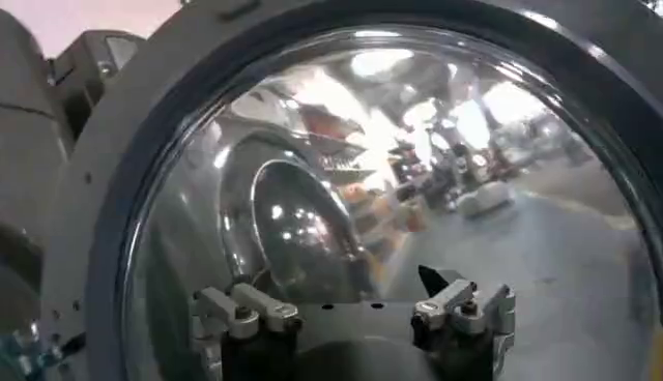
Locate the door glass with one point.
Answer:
(384,185)

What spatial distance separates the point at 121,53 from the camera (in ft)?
1.62

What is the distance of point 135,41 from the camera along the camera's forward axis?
0.52 m
